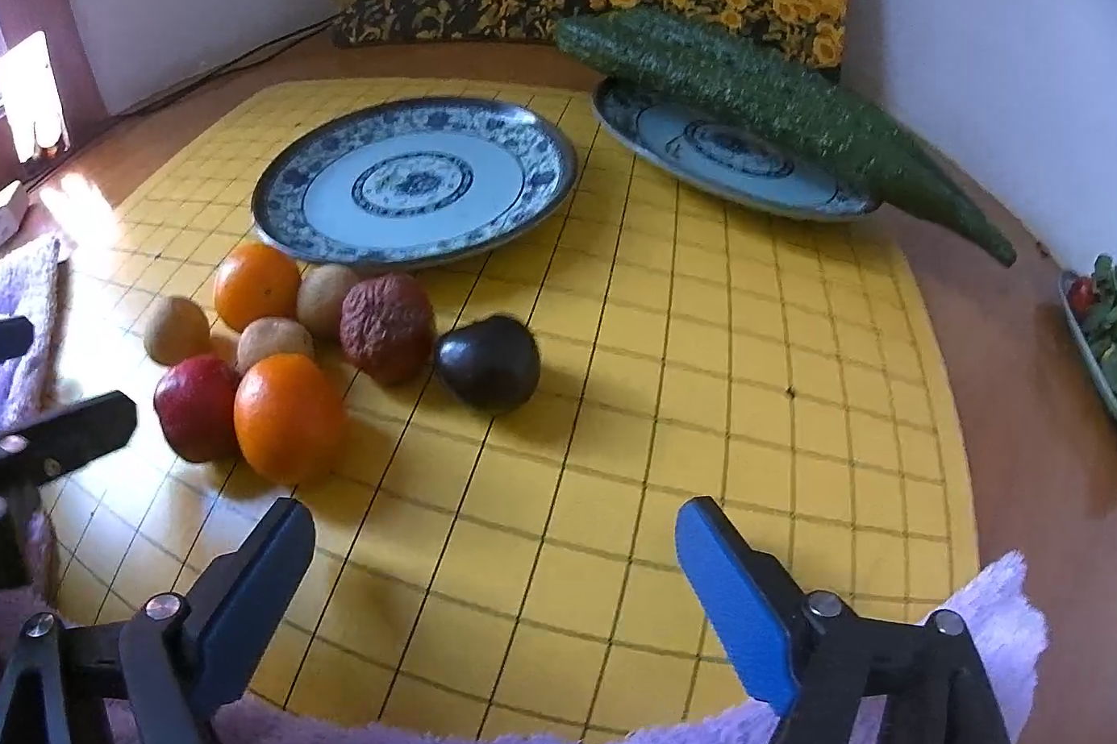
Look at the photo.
Q1. narrower than 1 centimeter, the dark avocado at (488, 363)? Reply YES or NO.
A1. NO.

Q2. Which is nearer in depth, the blue-patterned plate at (543, 180) or the yellow grid mat at (697, 438)? Tell me briefly.
A2. I'd say the yellow grid mat.

Q3. I'm trying to tell which is farther from the camera, the red apple at (195, 407) or the bitter gourd at (761, 91). Tell me briefly.
A3. The bitter gourd, it's more distant.

Q4. How far away from the viewer does the kiwi at (274, 345) sit? Tell me briefly.
A4. The camera is 13.7 centimeters from the kiwi at (274, 345).

